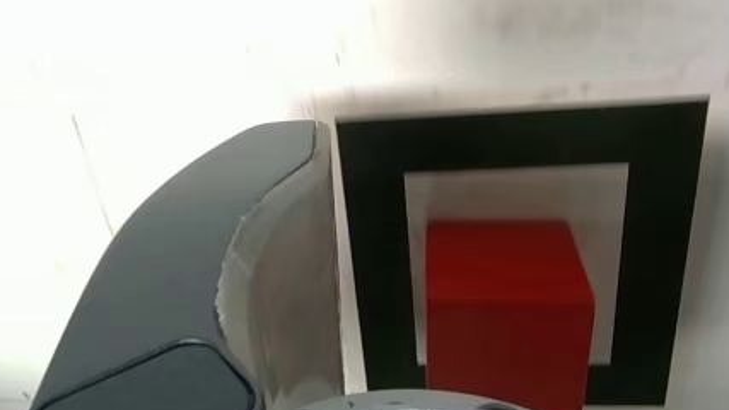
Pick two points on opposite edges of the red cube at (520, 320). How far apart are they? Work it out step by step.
Actual size ≈ 3.9 cm
Endpoints: (427, 320), (593, 320)
Size in the image = 593 − 427 = 166 px
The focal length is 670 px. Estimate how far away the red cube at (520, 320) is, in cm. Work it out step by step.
Depth = focal length × actual size / size in the image = 670 × 3.9 / 166 = 15.7 cm
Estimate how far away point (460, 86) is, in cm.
17.8
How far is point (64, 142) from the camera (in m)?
0.204
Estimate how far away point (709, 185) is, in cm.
18.0
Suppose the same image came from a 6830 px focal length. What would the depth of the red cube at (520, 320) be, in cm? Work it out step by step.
Depth = focal length × actual size / size in the image = 6830 × 3.9 / 166 = 160.5 cm
